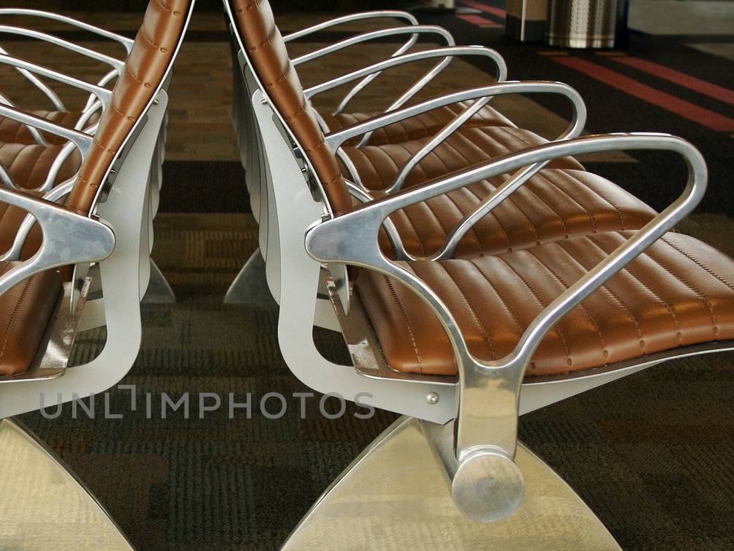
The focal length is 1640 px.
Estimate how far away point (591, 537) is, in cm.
207.3
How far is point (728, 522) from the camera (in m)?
2.290
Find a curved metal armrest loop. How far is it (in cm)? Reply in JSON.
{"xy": [47, 215], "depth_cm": 180.4}
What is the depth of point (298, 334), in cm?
192.2
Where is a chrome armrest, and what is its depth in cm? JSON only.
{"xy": [508, 371], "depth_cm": 185.6}
